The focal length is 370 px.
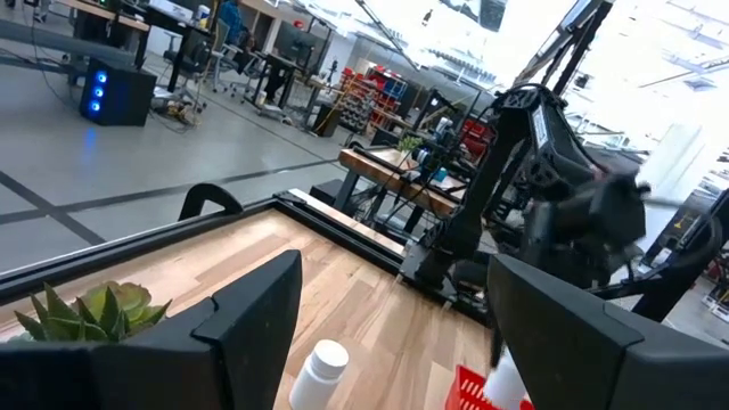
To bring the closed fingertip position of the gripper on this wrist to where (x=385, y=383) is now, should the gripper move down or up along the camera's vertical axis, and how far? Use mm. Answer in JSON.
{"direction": "down", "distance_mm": 200}

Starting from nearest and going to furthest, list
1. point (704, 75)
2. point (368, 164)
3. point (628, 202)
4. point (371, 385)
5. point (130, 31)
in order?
point (628, 202) → point (371, 385) → point (368, 164) → point (130, 31) → point (704, 75)

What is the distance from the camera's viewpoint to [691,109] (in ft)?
12.183

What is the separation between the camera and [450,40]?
4.727m

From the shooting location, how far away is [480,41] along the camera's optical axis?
4.618 metres

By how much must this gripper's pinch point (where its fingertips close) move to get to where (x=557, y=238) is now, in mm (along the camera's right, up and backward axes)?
(203, -15, -300)

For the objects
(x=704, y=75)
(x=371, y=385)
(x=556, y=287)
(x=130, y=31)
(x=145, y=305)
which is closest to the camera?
(x=556, y=287)

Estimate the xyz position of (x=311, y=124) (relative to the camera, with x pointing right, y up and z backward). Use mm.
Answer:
(-782, 1183, -5216)

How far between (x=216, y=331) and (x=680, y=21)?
4977 mm

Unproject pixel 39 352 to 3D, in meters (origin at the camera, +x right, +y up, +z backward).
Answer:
(-0.031, -0.014, -0.034)

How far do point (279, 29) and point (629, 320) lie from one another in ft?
18.205

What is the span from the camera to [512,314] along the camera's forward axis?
0.093 metres

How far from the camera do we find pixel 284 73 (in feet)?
16.582

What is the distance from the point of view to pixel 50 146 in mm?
2415

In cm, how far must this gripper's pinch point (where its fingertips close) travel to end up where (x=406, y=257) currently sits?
69.3

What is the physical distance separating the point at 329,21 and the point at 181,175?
3.215m

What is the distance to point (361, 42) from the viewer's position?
505.3 cm

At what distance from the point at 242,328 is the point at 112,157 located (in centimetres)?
315.9

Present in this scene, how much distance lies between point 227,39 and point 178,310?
4.981 metres

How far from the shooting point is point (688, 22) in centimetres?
351.6

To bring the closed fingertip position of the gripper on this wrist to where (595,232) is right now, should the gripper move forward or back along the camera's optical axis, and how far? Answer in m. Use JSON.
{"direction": "forward", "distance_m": 0.258}

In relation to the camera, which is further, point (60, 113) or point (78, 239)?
point (60, 113)

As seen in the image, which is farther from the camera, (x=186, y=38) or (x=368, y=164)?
(x=186, y=38)

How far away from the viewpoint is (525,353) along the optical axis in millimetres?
87

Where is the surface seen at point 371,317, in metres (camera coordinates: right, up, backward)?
(0.008, -0.172, -0.582)

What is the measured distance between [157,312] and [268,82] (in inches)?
210.60

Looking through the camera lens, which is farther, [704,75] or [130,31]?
[704,75]
